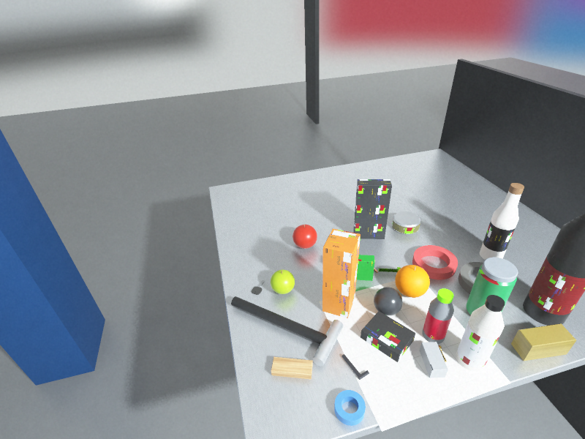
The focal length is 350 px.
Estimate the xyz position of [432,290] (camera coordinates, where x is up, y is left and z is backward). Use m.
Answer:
(-0.185, -0.364, -0.909)

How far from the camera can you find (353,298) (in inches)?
34.50

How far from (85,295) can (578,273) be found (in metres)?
1.656

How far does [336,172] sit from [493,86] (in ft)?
2.079

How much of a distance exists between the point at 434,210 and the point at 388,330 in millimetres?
572

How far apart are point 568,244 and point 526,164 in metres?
0.570

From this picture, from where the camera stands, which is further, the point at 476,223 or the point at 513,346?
the point at 476,223

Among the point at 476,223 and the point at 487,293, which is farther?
the point at 476,223

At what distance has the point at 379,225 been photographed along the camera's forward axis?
1058mm

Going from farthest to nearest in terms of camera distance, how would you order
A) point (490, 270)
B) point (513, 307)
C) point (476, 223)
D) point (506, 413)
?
point (506, 413) → point (476, 223) → point (513, 307) → point (490, 270)

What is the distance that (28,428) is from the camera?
4.123ft

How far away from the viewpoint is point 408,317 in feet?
2.770

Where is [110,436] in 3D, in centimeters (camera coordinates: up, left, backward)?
(-75.8, 63.8, -122.3)

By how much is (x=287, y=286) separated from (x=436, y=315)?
353mm

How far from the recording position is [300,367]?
73.0 cm

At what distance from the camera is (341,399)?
673 millimetres

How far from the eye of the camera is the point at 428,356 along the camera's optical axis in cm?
72.5

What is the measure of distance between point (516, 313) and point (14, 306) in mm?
1496

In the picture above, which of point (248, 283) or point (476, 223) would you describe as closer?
point (248, 283)

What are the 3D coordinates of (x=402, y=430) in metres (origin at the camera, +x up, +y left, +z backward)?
(-0.722, -0.377, -1.197)

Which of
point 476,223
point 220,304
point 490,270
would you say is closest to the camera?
point 490,270

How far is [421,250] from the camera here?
1.001 meters

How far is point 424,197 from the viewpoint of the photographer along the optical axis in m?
1.267
